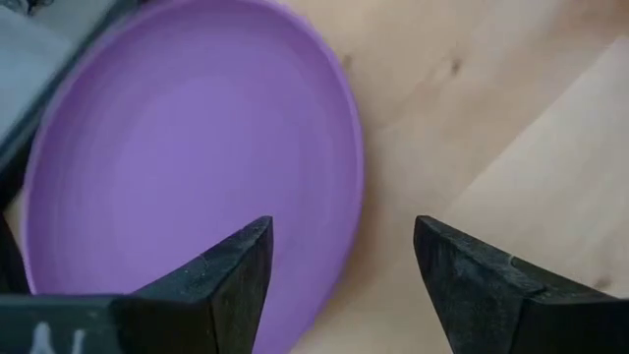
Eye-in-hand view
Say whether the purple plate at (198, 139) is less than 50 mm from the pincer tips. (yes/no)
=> no
